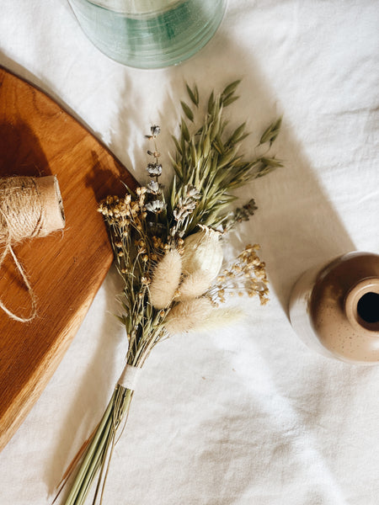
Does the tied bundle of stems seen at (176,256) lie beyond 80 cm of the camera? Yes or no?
no
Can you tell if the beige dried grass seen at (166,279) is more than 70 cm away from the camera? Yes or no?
no
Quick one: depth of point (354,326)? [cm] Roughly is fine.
33 cm
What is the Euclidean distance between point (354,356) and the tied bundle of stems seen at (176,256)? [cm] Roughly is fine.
12 cm
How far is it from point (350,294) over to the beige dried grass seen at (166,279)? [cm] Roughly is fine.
11 cm
